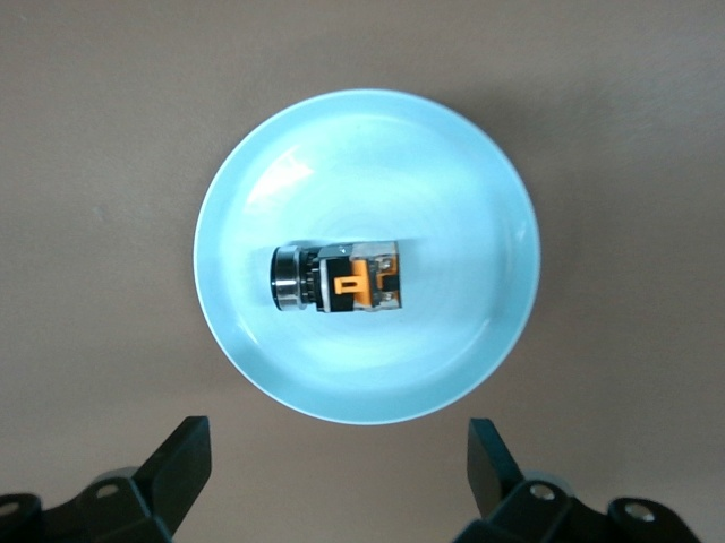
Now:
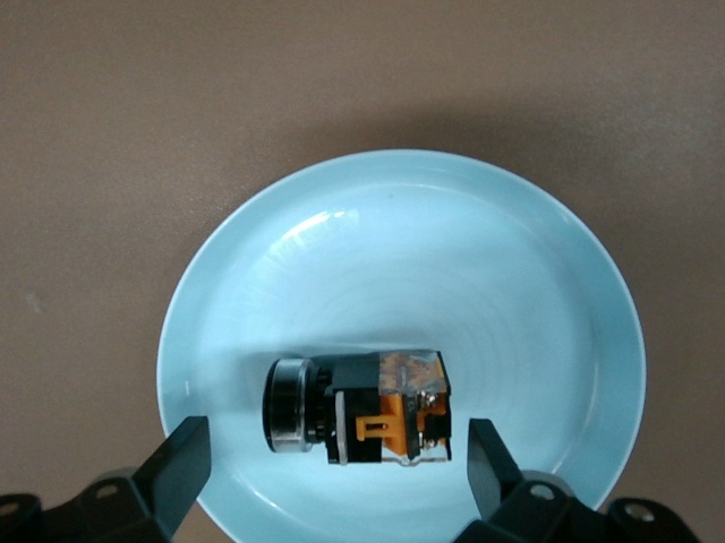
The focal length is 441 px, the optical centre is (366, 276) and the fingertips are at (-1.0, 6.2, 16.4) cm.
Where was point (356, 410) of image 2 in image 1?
[335, 273]
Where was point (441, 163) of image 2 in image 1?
[393, 100]
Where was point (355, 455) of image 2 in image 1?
[335, 306]
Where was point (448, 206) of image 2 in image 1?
[400, 133]
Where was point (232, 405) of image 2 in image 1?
[248, 285]
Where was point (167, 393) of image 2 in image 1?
[202, 274]
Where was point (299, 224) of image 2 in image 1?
[292, 149]
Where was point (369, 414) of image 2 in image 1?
[344, 275]
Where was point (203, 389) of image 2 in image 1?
[227, 273]
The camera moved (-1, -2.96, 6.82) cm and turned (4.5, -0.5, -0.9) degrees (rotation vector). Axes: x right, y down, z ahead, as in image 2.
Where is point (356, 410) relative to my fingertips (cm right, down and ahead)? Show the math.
In image 1: (335, 273)
Lens distortion: small
Corrected for the turn = (335, 273) rotated by (-4.5, 0.5, 0.9) degrees = (339, 307)
Disparity in y = 307 - 410 = -103 px
Pixels from centre = 307 - 276 = 31 px
Depth = (focal length * move down - pixels from centre * move ahead) / disparity = (441 * (-2.96) - 31 * 6.82) / (-103) = (-1305.36 - 211.42) / (-103) = -1516.78 / (-103) = 14.7 cm
Right of the camera = (x - centre x) * depth / focal length = (356 - 366) * 14.7 / 441 = -0.3 cm
Down from the camera = (y - centre y) * depth / focal length = (410 - 276) * 14.7 / 441 = 4.5 cm
Offset = (right, down, depth) - fingertips = (-0.3, 4.5, 14.7) - (-1.0, 6.2, 16.4) = (0.7, -1.7, -1.7) cm
Between the fingers? no
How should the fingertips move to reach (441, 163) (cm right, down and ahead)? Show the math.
In image 1: (393, 100)
Lens distortion: small
Corrected for the turn = (393, 100) rotated by (-4.5, 0.5, 0.9) degrees = (398, 139)
Disparity in x = 398 - 441 = -43 px
Pixels from centre = 398 - 366 = 32 px
Depth = (focal length * move right - pixels from centre * move ahead) / disparity = (441 * (-1) - 32 * 6.82) / (-43) = (-441 - 218.24) / (-43) = -659.24 / (-43) = 15.3 cm
Right of the camera = (x - centre x) * depth / focal length = (441 - 366) * 15.3 / 441 = 2.6 cm
Down from the camera = (y - centre y) * depth / focal length = (163 - 276) * 15.3 / 441 = -3.9 cm
Offset = (right, down, depth) - fingertips = (2.6, -3.9, 15.3) - (-1.0, 6.2, 16.4) = (3.6, -10.1, -1.1) cm
Between the fingers? no
